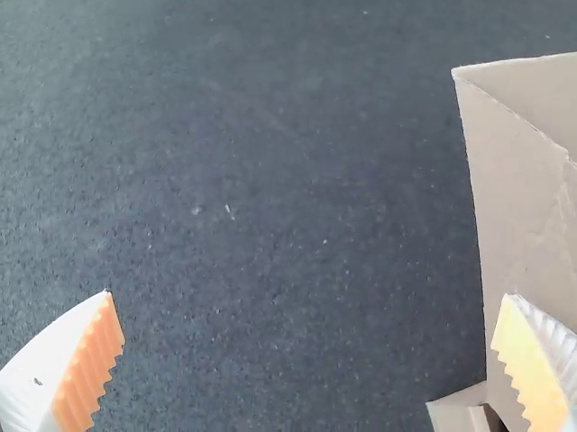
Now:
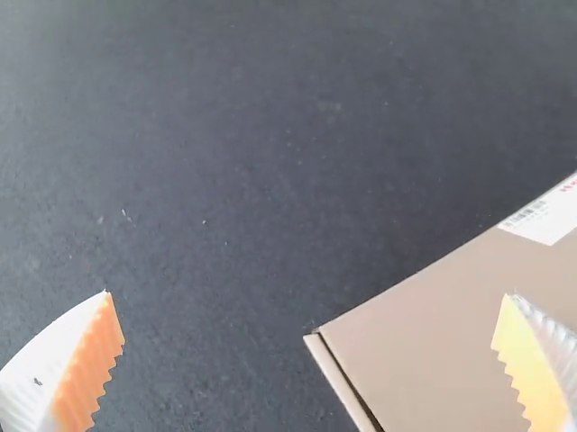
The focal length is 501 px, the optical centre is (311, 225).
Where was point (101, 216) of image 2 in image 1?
[197, 207]
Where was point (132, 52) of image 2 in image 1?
[254, 25]
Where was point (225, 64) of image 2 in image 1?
[364, 68]
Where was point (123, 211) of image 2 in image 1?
[227, 208]
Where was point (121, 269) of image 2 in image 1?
[215, 275]
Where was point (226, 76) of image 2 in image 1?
[365, 82]
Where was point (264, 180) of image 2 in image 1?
[398, 210]
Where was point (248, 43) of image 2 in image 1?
[390, 52]
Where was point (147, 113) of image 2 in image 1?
[268, 100]
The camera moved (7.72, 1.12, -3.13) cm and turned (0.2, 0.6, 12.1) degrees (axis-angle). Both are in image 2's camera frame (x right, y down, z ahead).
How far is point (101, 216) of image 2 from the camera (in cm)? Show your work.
Match in image 1: (197, 207)
Lens distortion: too large to triangulate
Estimated depth ≈ 33.0 cm
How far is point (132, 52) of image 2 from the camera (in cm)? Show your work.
Match in image 1: (254, 25)
Lens distortion: too large to triangulate
Estimated depth ≈ 38.5 cm
